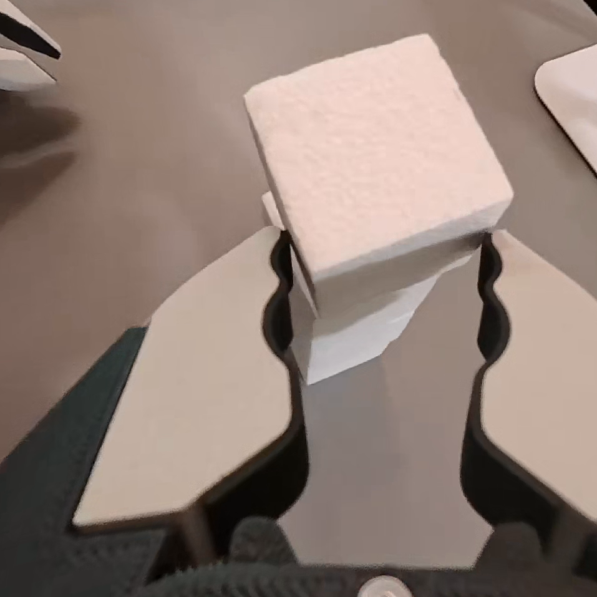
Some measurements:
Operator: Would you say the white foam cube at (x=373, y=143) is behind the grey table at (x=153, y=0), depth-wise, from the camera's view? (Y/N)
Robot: N
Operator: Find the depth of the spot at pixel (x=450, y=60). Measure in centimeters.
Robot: About 38 cm.
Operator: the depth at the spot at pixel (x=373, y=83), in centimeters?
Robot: 11 cm from the camera.
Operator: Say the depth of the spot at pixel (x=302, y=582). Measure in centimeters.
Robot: It's 6 cm away.
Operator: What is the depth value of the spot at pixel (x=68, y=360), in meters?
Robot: Estimated at 0.31 m.
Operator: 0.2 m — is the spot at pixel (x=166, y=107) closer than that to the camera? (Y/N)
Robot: N
